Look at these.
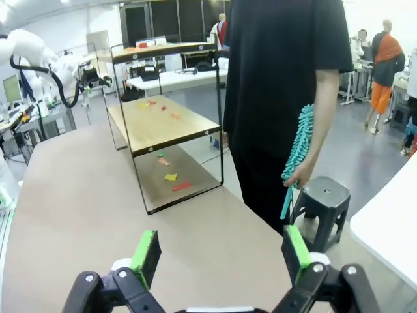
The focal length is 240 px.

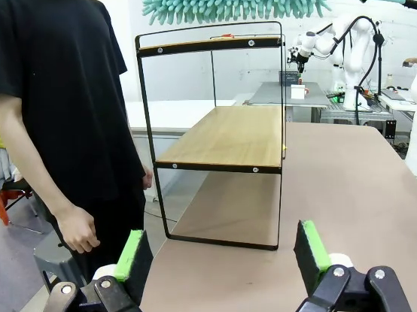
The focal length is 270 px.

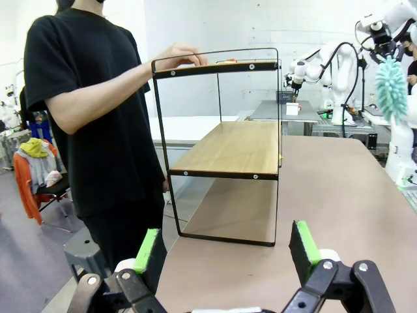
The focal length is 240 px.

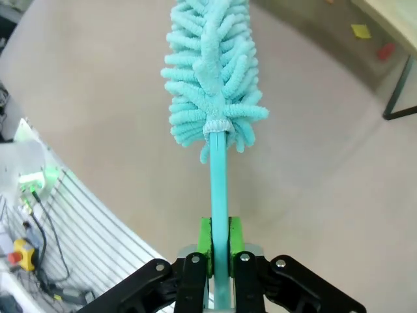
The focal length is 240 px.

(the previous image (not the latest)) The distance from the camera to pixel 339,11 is 252 centimeters.
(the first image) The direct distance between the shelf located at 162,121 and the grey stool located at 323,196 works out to 97 centimeters.
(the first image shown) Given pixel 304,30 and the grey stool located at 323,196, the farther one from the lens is the grey stool located at 323,196.
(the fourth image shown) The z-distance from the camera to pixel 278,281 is 9 centimeters.
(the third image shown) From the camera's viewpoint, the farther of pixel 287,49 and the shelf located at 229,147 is pixel 287,49.
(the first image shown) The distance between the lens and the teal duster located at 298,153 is 71 centimeters.
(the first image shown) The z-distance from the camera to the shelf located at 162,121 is 58 centimeters.
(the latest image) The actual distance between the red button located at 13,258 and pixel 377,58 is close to 100 centimeters.
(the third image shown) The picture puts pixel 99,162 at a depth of 57 centimeters.
